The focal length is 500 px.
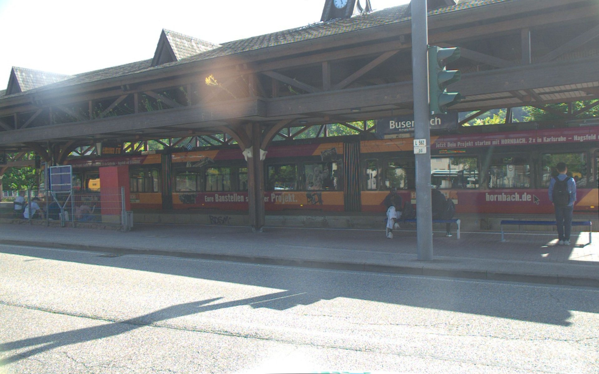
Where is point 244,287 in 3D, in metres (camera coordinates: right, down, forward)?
(-0.92, 1.49, 7.64)

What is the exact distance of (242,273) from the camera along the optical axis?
8.81m

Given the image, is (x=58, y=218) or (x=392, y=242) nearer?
(x=392, y=242)

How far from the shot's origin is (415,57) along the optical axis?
898cm

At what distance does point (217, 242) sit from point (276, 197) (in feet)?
36.9

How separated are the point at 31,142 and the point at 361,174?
12692 mm

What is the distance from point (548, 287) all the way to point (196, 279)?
17.7ft

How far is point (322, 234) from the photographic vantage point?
552 inches

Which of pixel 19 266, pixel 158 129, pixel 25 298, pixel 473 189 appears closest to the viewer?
pixel 25 298

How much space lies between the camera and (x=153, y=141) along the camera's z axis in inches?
751

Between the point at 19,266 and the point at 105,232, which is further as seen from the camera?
the point at 105,232

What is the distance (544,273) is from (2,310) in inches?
300

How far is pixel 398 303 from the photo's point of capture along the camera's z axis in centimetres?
644

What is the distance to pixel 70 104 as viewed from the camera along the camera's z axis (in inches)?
762

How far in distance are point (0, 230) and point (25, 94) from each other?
7960mm

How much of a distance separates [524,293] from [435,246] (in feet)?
13.9

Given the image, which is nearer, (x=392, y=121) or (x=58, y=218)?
(x=392, y=121)

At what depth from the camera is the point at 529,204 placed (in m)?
18.4

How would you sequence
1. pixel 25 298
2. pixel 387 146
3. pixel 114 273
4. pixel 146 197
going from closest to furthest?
pixel 25 298 < pixel 114 273 < pixel 387 146 < pixel 146 197

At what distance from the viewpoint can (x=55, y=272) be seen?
9.27m

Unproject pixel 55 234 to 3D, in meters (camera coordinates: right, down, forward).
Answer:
(-7.80, 1.51, 15.81)

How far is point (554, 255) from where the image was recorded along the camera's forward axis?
9.62m

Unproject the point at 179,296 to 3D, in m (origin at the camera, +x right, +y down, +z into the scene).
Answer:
(-1.75, 1.50, 7.06)
